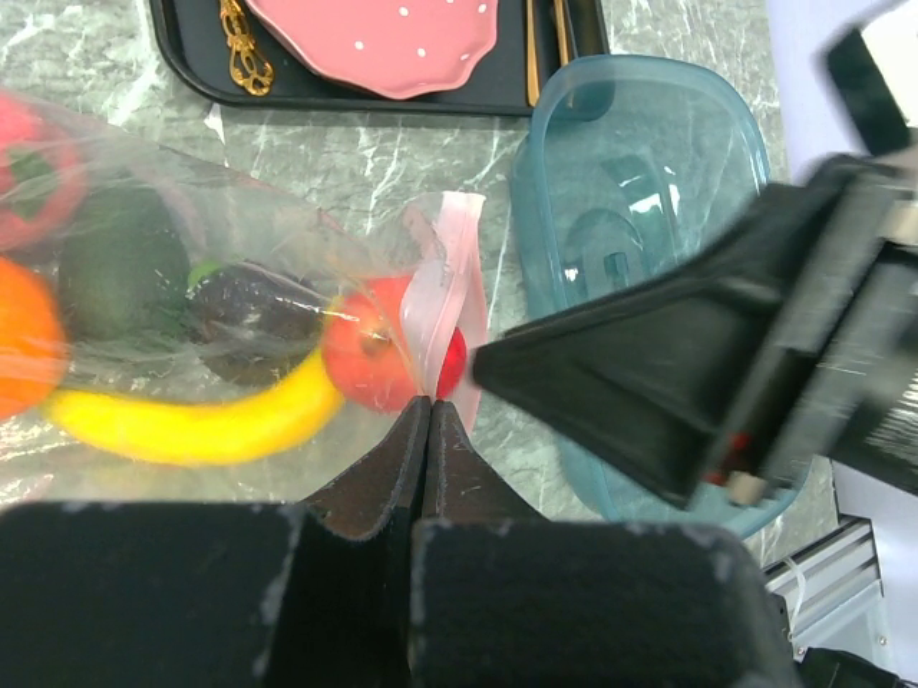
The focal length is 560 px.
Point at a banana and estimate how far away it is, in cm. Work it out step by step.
Position in the image: (240, 430)
Opposite edges: (75, 438), (341, 396)
Span in pixels = sqrt((341 - 75)**2 + (438 - 396)**2) = 269 px
Physical span ~ 12.8 cm
Depth = focal length * physical span / span in pixels = 560 * 12.8 / 269 = 26.6 cm
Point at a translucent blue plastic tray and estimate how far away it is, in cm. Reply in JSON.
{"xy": [641, 156], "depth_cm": 50.7}
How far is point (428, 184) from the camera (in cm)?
40.0
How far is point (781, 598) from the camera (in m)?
0.56
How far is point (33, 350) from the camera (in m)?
0.24
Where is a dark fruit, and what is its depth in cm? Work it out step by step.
Position in the image: (256, 318)
Opposite edges: (189, 305), (314, 347)
Span in pixels = sqrt((314 - 189)**2 + (347 - 305)**2) = 132 px
Physical span ~ 6.6 cm
Depth = focal length * physical span / span in pixels = 560 * 6.6 / 132 = 28.0 cm
